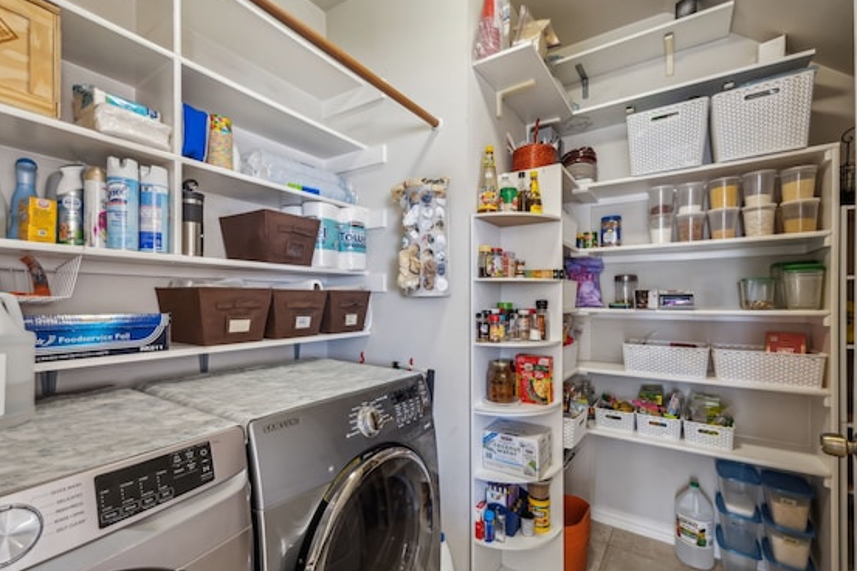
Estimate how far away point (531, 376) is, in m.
1.660
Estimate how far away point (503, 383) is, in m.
1.678
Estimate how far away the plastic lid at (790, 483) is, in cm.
170.6
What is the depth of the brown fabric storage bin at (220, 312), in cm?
127.1
